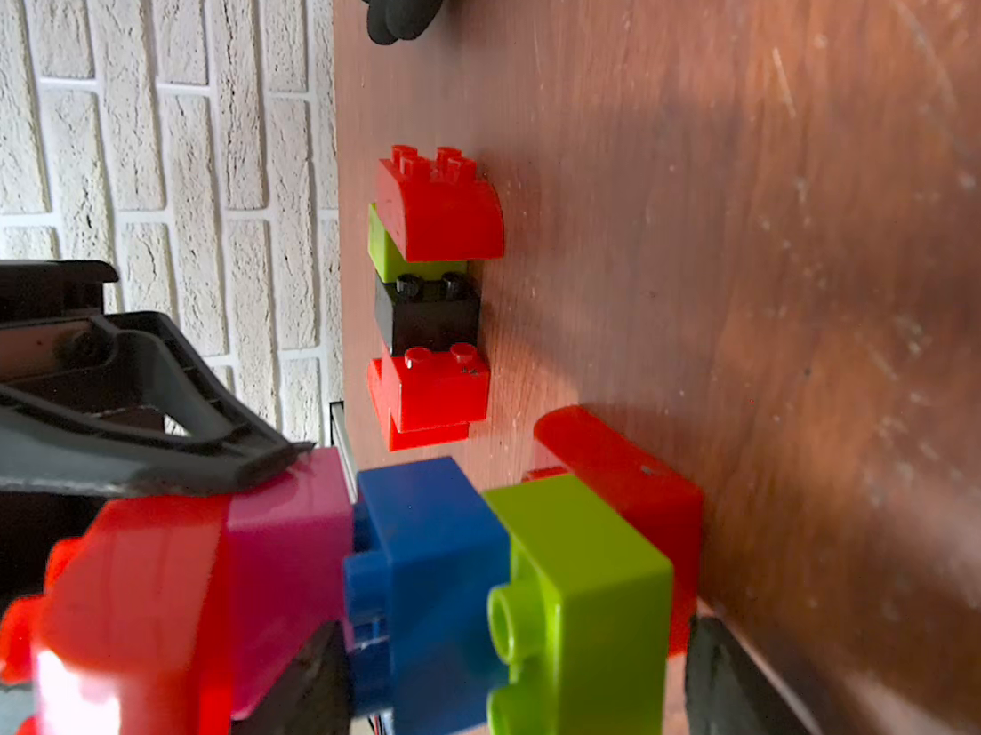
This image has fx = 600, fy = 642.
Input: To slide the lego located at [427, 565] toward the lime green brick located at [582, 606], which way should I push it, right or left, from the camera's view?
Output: right
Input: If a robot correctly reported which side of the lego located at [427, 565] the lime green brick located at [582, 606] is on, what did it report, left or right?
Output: right
